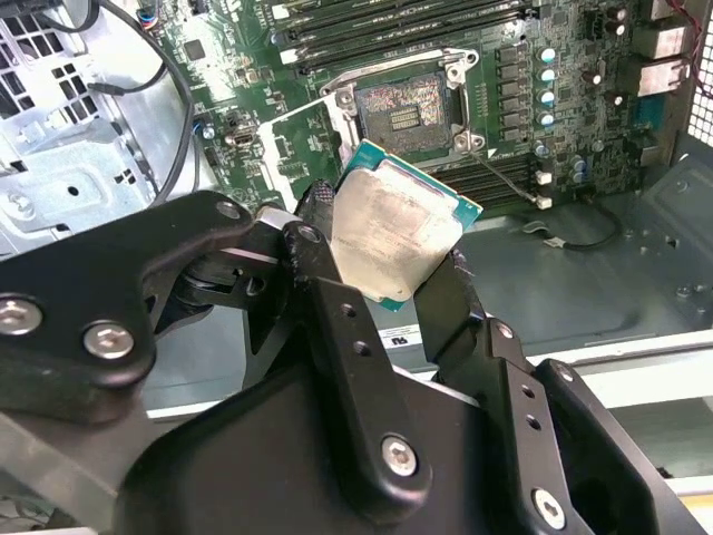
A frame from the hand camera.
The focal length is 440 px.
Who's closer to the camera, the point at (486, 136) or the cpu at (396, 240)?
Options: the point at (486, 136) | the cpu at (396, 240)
the cpu at (396, 240)
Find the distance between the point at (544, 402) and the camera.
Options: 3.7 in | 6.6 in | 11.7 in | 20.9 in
3.7 in
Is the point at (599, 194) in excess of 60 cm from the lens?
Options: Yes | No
No
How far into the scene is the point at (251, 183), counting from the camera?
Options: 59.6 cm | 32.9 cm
32.9 cm
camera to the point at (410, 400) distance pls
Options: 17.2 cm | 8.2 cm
8.2 cm
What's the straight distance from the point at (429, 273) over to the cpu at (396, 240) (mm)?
17 mm
